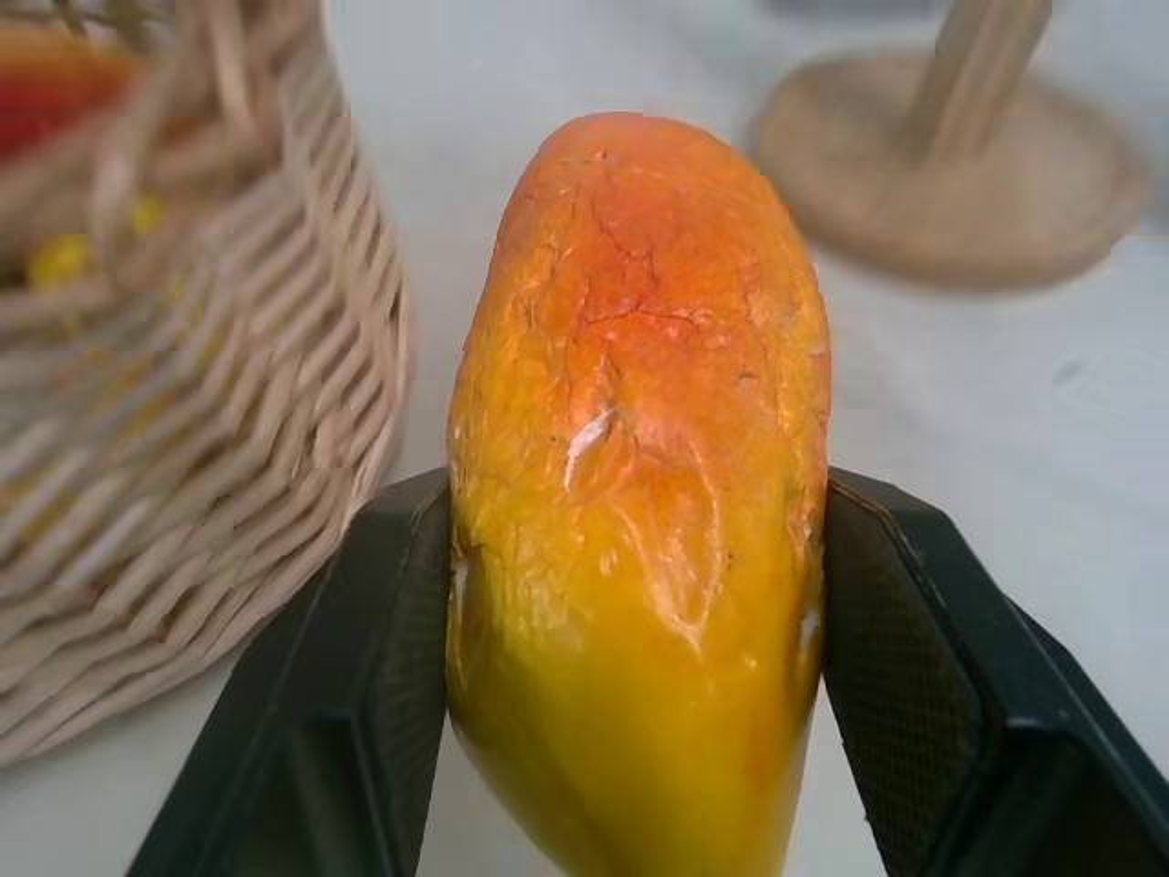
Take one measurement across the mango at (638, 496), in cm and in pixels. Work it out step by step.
Physical size: about 4.0 cm
Edge pixels: (451, 489), (823, 503)
Size in pixels = sqrt((823 - 451)^2 + (503 - 489)^2) = 372 px
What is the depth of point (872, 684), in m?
0.07
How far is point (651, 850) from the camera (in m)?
0.07
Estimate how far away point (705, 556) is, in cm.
6.8
